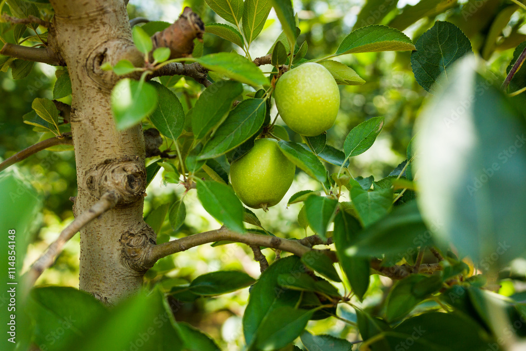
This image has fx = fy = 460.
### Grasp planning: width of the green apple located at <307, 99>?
2.5 inches.

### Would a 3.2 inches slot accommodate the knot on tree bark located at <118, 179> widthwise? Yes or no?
Yes.

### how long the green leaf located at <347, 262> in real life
2.9 inches.

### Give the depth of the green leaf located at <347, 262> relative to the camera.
14.7 inches.

